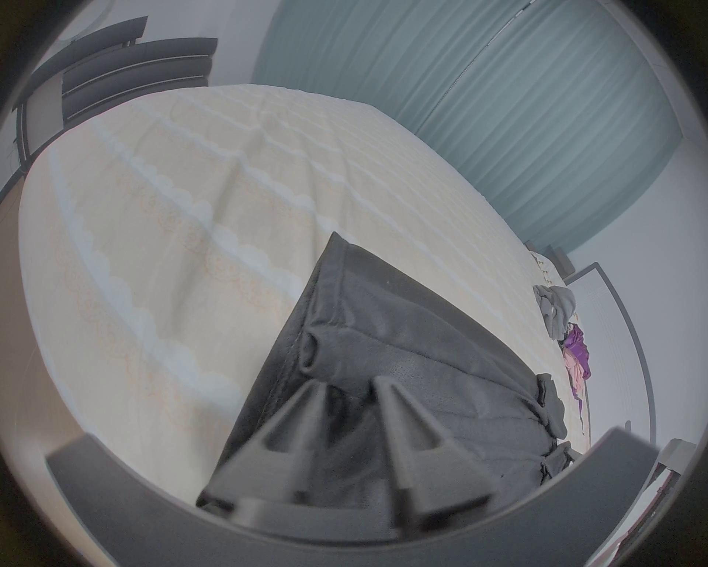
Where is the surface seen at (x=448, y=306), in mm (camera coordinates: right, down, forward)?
(101, 25, 190)

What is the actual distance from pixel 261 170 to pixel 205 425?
0.210 meters

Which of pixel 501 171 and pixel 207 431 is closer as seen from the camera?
pixel 207 431

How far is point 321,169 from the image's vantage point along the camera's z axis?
0.214 meters

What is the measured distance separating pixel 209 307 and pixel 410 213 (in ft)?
0.892

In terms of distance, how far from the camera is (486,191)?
1.222m

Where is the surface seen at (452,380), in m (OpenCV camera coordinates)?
(0.087, 0.086, 0.145)

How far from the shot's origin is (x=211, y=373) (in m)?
0.079

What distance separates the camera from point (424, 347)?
0.478 ft

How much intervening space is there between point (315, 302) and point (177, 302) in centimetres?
8.3

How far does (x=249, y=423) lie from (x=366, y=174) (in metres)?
0.314

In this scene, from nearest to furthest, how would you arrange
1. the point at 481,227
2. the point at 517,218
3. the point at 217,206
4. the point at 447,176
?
1. the point at 217,206
2. the point at 481,227
3. the point at 447,176
4. the point at 517,218

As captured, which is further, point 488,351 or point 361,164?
point 361,164

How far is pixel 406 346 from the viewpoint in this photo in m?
0.138

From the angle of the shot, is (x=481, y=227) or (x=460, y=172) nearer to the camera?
(x=481, y=227)

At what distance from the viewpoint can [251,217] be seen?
0.134 meters

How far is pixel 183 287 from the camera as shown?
88mm

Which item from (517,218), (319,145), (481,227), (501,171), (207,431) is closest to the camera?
(207,431)

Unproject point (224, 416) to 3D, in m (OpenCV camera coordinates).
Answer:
(-0.064, 0.066, 0.072)

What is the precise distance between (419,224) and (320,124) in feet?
0.929

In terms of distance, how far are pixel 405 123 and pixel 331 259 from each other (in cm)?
159.5

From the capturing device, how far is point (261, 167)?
16.7 centimetres

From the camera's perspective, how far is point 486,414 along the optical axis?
0.476 feet
